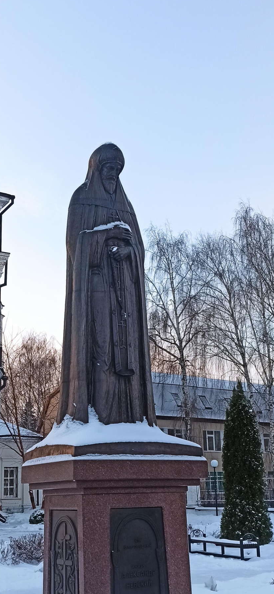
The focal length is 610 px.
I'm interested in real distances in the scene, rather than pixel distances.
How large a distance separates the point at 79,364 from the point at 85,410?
36 cm

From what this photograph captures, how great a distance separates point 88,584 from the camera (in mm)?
3898

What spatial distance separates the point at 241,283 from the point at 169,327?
3285mm

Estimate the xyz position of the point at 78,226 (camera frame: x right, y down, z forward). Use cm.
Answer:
(-50, -60, 522)

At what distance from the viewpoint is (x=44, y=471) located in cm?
432

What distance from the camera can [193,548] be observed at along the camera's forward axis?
1391cm

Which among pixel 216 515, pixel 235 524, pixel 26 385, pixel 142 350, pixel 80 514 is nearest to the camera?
pixel 80 514

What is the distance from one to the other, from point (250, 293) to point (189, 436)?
6.05 meters

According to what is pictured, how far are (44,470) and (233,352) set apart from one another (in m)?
19.6

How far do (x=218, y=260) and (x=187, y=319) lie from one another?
8.52 feet

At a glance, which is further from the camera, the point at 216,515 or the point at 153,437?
the point at 216,515

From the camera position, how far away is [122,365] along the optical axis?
4839mm

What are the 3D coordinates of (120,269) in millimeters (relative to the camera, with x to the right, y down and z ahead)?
(-141, -228, 5117)

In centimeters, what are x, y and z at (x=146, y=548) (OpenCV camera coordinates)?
(7, 179, 427)

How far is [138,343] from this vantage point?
5.05 meters

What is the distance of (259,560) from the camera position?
11.7 meters

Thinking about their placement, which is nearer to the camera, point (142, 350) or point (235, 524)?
point (142, 350)

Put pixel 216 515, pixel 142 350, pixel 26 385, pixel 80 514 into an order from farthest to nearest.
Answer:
pixel 26 385, pixel 216 515, pixel 142 350, pixel 80 514

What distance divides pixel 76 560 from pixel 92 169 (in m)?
3.22

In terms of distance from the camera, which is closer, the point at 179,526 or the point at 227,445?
the point at 179,526

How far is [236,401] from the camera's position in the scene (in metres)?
15.4

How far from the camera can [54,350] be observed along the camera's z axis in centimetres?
3881

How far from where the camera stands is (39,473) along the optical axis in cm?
440
